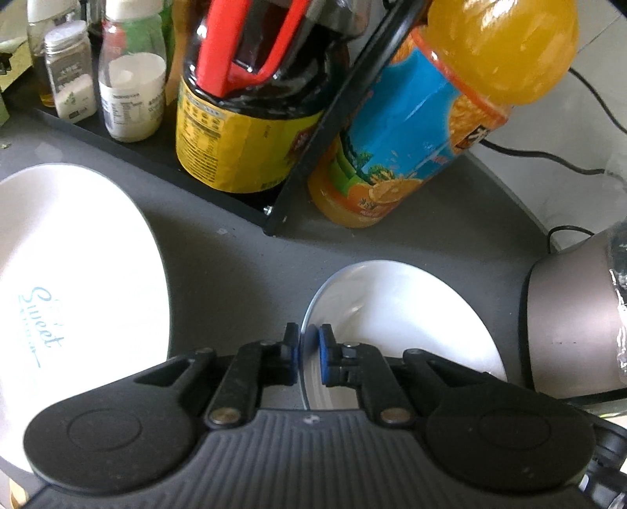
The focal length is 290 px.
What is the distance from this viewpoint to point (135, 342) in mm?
149

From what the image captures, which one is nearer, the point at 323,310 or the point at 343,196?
the point at 323,310

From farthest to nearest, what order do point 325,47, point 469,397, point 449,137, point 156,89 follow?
point 156,89
point 449,137
point 325,47
point 469,397

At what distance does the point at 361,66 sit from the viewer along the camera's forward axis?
92mm

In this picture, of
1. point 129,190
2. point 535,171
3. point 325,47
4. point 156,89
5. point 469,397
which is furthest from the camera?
point 535,171

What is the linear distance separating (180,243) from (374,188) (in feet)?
0.479

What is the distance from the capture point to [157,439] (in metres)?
0.046

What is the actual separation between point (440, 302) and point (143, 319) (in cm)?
19.9

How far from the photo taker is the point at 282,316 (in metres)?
0.212

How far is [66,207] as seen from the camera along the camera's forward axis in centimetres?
15.2

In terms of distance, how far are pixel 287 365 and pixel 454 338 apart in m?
0.149

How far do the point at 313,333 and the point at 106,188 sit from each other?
0.534ft

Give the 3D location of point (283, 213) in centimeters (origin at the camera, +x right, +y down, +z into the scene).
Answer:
(-1.8, -3.2, 19.7)

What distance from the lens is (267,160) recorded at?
173 millimetres

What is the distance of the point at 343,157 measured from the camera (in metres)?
0.193

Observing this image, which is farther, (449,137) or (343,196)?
(343,196)

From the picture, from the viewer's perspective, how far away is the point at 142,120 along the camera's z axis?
0.596 ft

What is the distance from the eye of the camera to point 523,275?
35.7 centimetres

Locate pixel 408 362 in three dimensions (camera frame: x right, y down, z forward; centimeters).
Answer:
(3.4, 3.5, 9.1)

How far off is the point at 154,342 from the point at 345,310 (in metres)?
0.118

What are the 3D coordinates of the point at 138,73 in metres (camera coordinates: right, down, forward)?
(-0.122, -0.134, 0.148)

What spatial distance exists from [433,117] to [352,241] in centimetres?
14.1

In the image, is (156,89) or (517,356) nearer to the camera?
(156,89)
